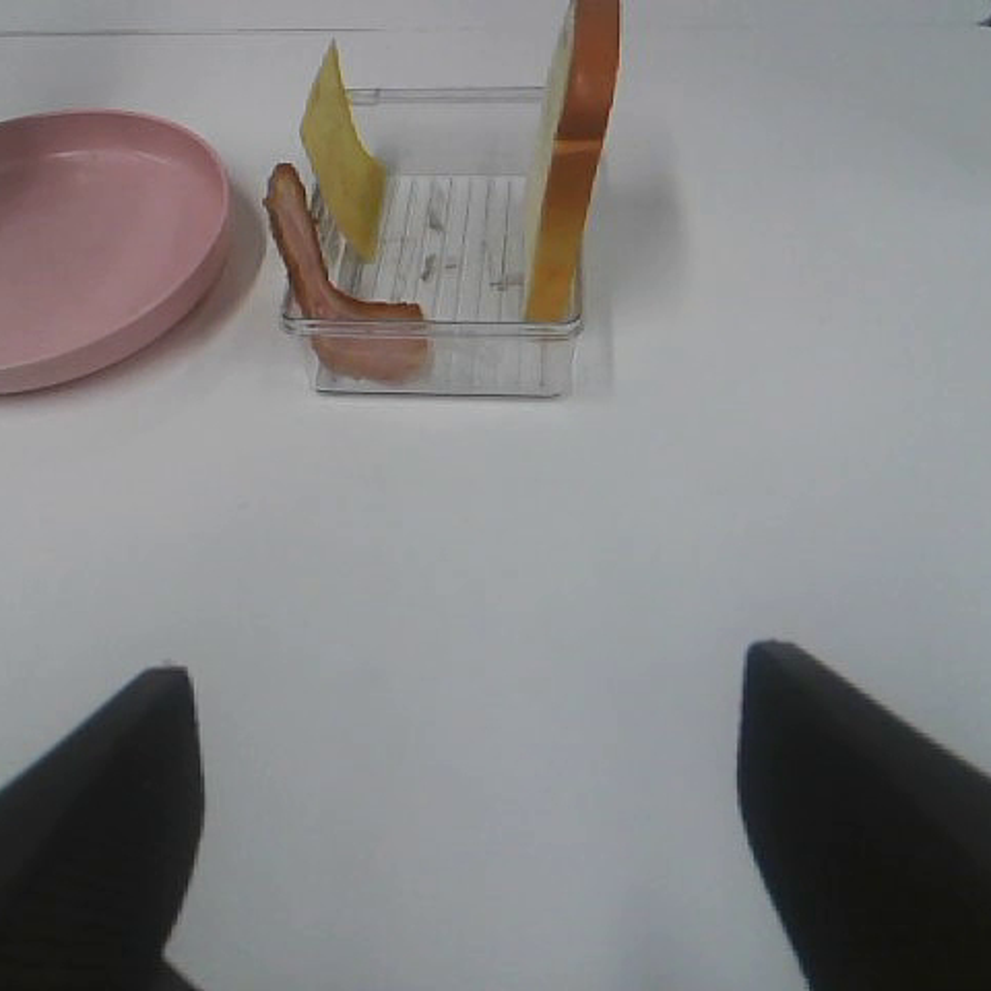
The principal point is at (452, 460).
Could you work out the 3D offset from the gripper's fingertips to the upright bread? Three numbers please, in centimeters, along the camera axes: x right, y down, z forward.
(4.6, -16.2, 30.6)

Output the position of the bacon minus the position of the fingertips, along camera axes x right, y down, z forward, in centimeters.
(-6.4, -11.7, 34.6)

